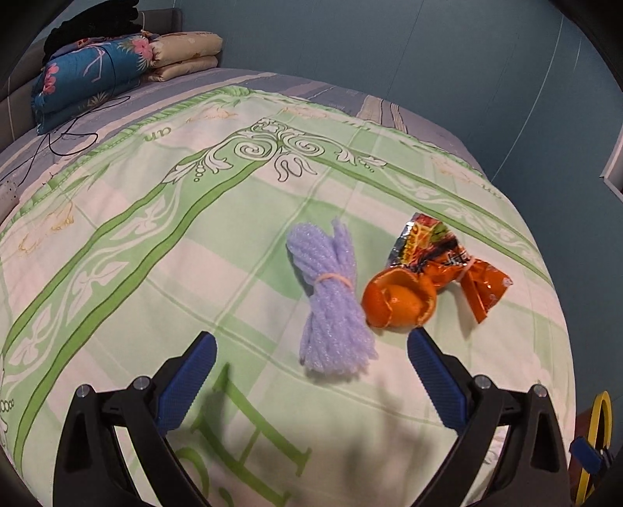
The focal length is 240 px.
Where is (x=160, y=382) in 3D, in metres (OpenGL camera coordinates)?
(-0.054, -0.042, -0.065)

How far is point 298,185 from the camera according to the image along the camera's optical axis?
28.0cm

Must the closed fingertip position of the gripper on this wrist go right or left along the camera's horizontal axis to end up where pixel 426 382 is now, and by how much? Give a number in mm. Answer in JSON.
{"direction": "right", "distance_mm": 51}

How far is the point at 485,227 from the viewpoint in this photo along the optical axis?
0.314m

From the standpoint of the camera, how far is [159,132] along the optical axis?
1.039 ft

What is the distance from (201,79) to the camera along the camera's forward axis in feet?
2.764

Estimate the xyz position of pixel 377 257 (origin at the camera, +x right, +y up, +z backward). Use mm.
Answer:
(65, 7, -232)

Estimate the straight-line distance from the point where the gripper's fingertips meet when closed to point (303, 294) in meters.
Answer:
0.062

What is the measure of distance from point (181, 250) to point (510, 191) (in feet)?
5.086

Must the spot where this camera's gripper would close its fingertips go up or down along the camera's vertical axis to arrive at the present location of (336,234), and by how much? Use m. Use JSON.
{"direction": "up", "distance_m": 0.061}

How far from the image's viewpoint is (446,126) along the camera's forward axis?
1.117 m

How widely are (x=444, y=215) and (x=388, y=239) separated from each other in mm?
138

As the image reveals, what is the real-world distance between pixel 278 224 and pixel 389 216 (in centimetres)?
13.9

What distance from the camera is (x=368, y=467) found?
0.363ft

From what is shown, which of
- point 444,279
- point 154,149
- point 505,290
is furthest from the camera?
point 154,149

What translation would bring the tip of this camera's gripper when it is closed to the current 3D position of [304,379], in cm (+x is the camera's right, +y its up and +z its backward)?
(-0.5, -4.1, -1.7)

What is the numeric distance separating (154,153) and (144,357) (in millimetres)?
298

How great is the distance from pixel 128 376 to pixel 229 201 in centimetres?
19.4

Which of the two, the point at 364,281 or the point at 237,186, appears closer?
the point at 364,281

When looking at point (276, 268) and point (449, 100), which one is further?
point (449, 100)

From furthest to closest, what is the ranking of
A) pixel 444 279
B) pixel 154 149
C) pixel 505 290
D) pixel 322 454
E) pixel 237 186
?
pixel 154 149
pixel 237 186
pixel 444 279
pixel 505 290
pixel 322 454

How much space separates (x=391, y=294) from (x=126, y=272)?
8.87 inches

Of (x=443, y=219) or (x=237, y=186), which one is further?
(x=443, y=219)

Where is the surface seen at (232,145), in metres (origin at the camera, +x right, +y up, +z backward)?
(-0.119, 0.180, -0.316)

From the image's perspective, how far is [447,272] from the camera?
0.199 metres

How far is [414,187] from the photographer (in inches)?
13.58

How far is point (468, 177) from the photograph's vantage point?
1.412 ft
